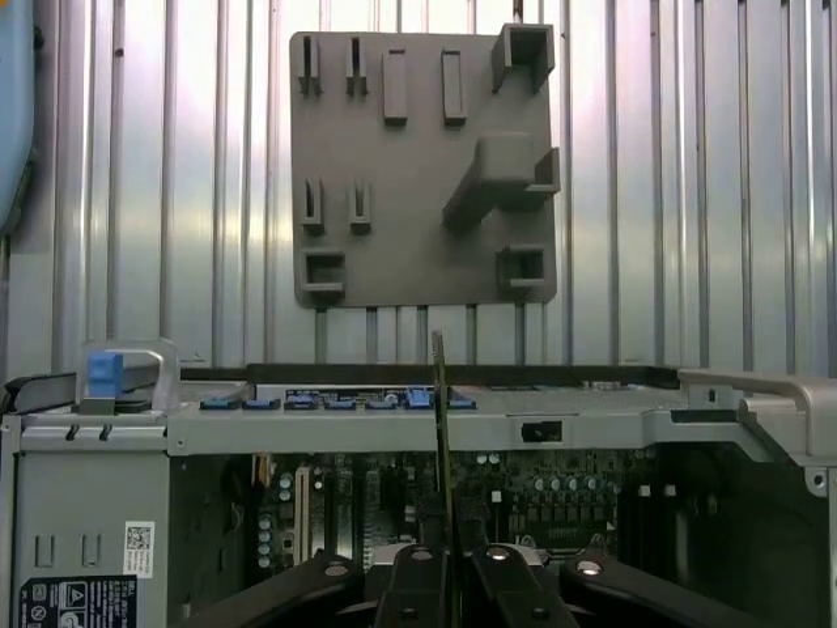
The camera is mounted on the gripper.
The span of the grey holder plate at column 425, row 160 from edge to edge is 20cm.
The depth of the grey holder plate at column 425, row 160 is 41cm.
